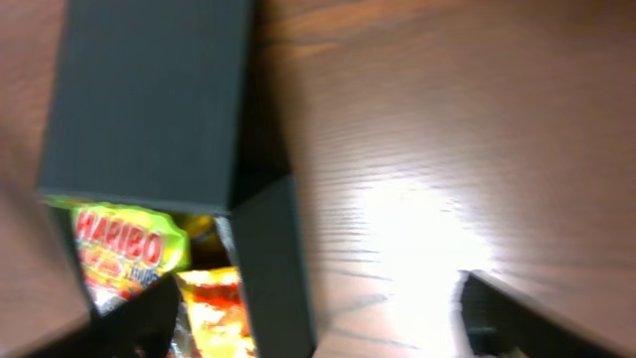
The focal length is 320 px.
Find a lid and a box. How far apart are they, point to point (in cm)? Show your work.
Lid: pixel (129, 170), depth ≈ 20.4 cm
Box: pixel (169, 160), depth ≈ 18.9 cm
Gap across the image ≈ 3.3 cm
Depth gap = 20.4 − 18.9 = 1.5 cm
Distance = √(gap across the image² + depth gap²) = √(3.3² + 1.5²) = 3.6 cm
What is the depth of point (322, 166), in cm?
23.9
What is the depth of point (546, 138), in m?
0.18
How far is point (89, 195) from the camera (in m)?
0.23
